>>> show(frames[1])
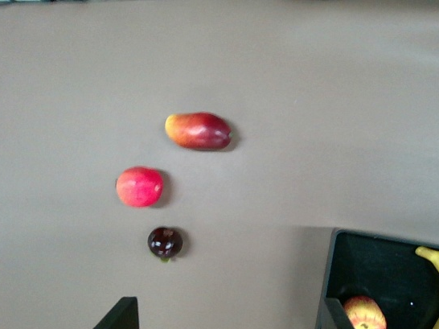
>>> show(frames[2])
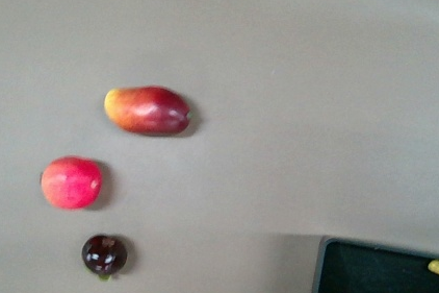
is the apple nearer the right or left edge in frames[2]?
left

